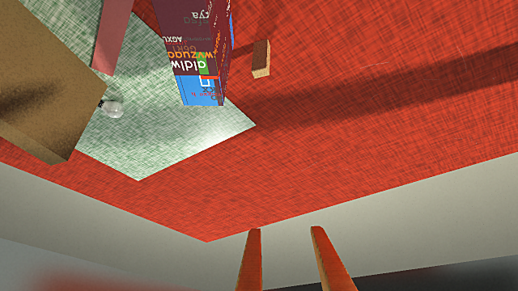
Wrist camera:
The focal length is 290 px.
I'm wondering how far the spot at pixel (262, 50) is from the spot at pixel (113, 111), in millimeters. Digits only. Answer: 230
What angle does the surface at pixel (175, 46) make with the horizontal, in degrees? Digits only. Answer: 0
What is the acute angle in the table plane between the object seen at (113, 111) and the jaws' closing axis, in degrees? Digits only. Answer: 36
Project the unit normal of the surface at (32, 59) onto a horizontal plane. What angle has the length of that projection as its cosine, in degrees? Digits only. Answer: 0
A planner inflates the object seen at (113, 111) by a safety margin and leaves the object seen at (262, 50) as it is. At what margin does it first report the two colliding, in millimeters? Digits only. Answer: 212
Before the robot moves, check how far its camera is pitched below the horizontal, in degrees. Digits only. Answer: 38
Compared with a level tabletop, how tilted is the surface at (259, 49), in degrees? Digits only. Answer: 90
